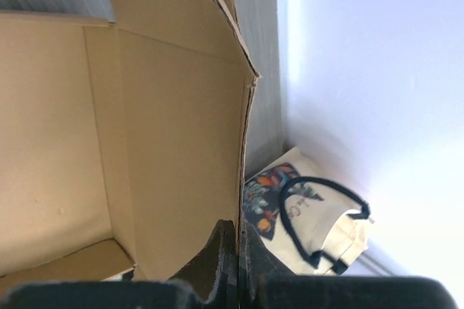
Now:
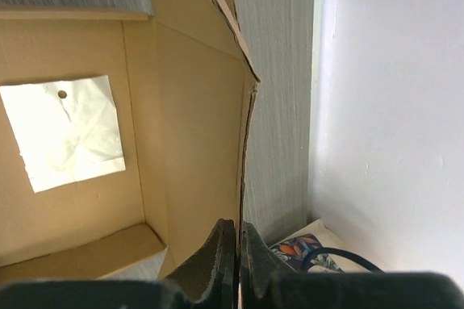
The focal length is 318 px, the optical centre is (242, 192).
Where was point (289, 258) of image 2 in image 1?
[267, 190]
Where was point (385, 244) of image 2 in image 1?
[359, 166]
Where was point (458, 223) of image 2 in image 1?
[428, 144]
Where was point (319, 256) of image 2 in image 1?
[297, 184]
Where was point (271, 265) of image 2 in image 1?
on the gripper
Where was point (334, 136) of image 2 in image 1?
[305, 60]
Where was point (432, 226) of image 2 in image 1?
[403, 147]
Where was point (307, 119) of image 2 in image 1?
[275, 43]
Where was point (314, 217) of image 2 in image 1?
[290, 145]
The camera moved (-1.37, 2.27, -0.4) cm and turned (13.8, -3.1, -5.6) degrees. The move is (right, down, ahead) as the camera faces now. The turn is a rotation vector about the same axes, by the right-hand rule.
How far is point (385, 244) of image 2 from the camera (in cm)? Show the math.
Match in image 1: (359, 166)
Lens distortion: small
Without the rotation = (359, 166) rotated by (-13.8, 3.1, 5.6) degrees = (379, 256)
Disparity in y = 256 − 244 = 12 px
Pixels from centre = 256 − 192 = 64 px
Depth = (focal length × move down − pixels from centre × move ahead) ÷ disparity = (318 × 2.27 − 64 × (-0.4)) ÷ 12 = (721.86 − (-25.6)) ÷ 12 = 747.46 ÷ 12 = 62.3 cm
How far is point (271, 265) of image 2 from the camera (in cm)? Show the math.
Match in image 1: it moves with the camera, so can't triangulate
Depth by eye ≈ 9.3 cm
